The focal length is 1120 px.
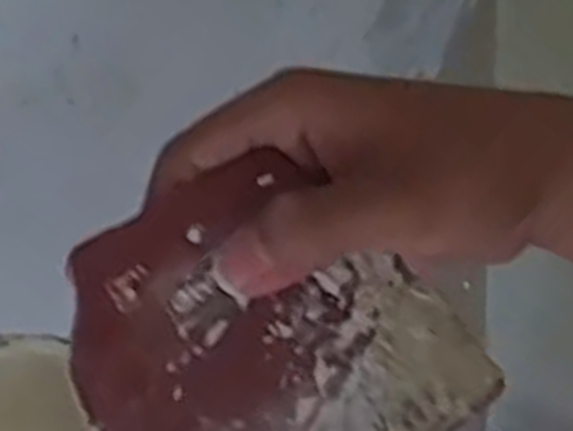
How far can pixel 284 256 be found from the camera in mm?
326

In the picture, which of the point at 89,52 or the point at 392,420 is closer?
the point at 392,420

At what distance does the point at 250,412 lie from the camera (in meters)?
0.327

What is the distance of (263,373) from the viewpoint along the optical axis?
1.088 feet

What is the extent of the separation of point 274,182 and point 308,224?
0.025 metres

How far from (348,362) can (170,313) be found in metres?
0.056

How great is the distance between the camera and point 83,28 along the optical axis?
43.0cm

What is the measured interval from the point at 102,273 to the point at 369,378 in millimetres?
85

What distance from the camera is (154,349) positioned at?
32.3 centimetres

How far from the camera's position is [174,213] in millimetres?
339

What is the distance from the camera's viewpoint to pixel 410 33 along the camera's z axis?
2.306 feet

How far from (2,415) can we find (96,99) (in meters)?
0.160

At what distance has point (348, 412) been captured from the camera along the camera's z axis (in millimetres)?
336

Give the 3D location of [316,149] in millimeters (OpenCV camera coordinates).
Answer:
(9, -20, 344)

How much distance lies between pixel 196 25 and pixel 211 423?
0.222 meters

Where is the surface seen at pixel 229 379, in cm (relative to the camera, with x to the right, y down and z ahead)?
(-1.7, 4.8, 32.8)

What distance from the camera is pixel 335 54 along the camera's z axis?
2.027ft

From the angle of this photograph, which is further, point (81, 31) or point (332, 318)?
point (81, 31)

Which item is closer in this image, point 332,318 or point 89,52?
point 332,318

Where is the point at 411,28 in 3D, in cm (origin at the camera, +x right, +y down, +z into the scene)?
(7.8, -11.6, 70.0)

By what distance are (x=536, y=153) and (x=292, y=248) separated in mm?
95
